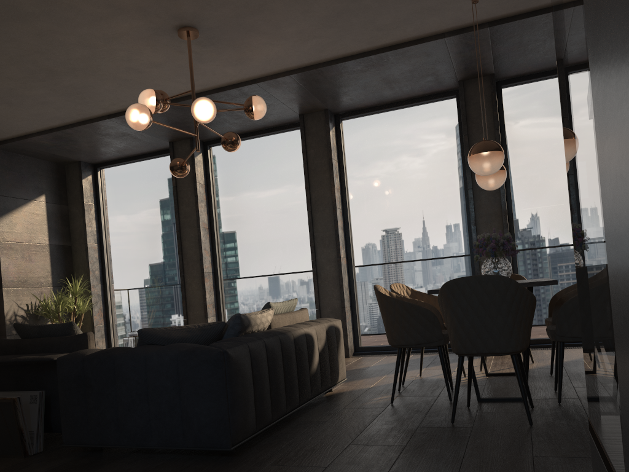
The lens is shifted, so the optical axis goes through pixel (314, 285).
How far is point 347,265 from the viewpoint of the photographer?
6756mm

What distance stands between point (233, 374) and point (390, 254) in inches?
164

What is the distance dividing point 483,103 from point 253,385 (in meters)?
4.46

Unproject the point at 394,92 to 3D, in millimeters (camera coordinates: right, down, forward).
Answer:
(907, -2203, 6186)

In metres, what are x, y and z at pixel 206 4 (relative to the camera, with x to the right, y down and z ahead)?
(-0.82, -2.13, 4.11)

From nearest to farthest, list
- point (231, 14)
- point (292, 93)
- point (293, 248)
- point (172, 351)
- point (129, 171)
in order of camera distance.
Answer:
1. point (172, 351)
2. point (231, 14)
3. point (292, 93)
4. point (293, 248)
5. point (129, 171)

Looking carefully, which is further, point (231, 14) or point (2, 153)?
point (2, 153)

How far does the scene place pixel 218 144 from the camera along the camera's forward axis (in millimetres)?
7408

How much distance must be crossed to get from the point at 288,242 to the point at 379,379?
2.83 meters

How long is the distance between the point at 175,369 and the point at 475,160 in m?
2.36

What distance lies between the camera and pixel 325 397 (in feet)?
13.7

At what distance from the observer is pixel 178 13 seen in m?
4.20

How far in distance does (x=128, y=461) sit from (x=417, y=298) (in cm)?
276

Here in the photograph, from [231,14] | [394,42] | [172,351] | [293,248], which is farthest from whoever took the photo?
[293,248]

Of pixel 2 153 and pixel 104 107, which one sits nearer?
pixel 104 107

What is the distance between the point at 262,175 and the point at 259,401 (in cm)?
470

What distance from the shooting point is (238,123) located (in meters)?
6.80

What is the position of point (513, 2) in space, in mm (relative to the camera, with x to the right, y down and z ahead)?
(1636, -2333, 4465)

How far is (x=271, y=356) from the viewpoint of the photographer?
3197mm

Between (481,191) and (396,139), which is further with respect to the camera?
(396,139)

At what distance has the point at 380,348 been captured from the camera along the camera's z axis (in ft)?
21.8

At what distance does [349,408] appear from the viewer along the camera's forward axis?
3.74 metres

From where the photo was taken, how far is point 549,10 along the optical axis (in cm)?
460
